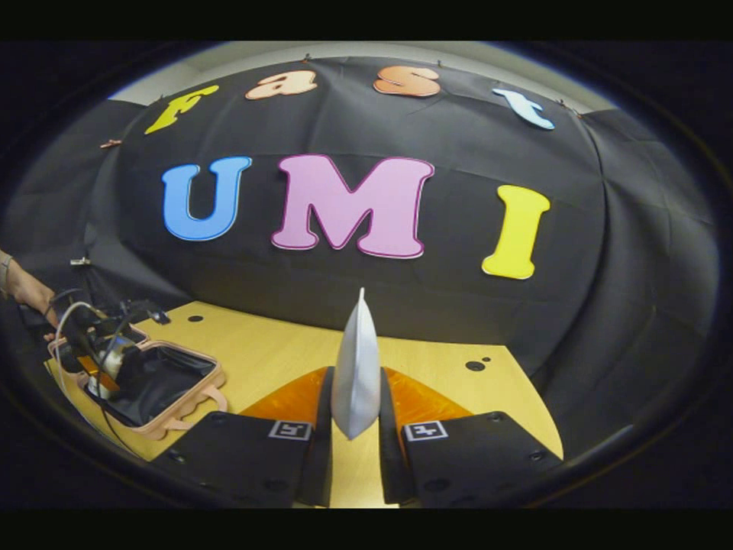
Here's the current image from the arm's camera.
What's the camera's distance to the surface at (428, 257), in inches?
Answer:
around 22.6 inches
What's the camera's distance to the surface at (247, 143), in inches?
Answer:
around 19.0 inches
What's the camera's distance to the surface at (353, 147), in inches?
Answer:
around 19.5 inches
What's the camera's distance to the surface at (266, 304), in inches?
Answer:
around 26.5 inches
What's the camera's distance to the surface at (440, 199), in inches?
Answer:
around 20.6 inches
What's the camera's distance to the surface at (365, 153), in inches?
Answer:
around 19.7 inches
